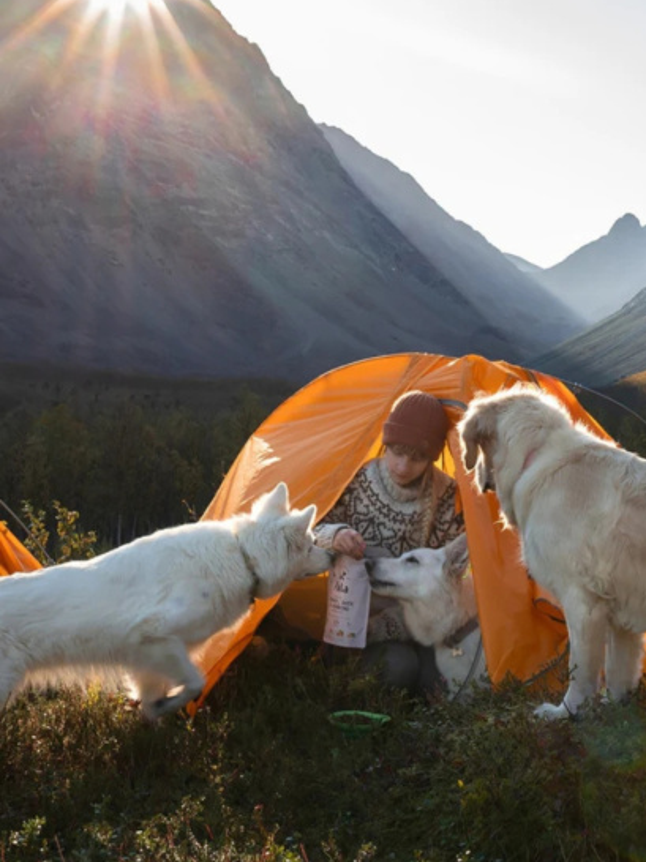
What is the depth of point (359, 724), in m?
5.367
